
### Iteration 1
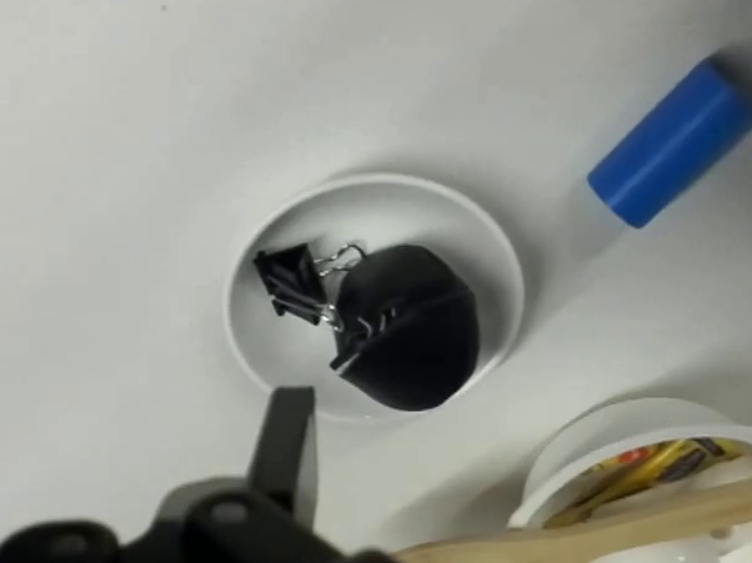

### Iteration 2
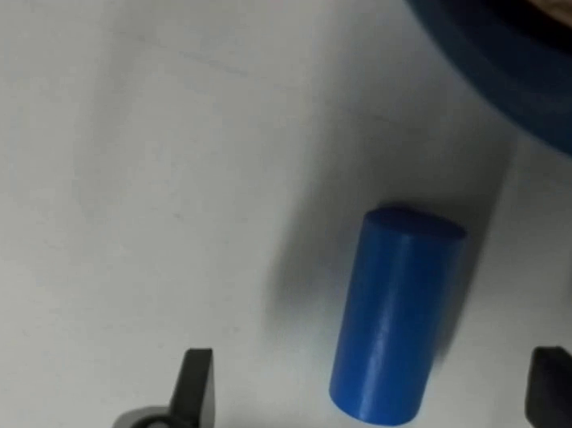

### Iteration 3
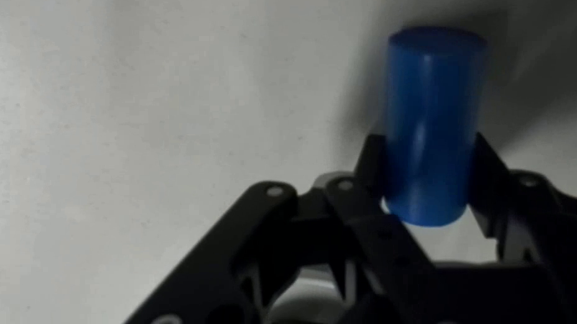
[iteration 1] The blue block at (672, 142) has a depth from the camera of 32.6 centimeters.
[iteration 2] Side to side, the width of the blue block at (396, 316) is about 2.9 centimeters.
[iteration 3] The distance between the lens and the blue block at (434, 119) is 13.7 centimeters.
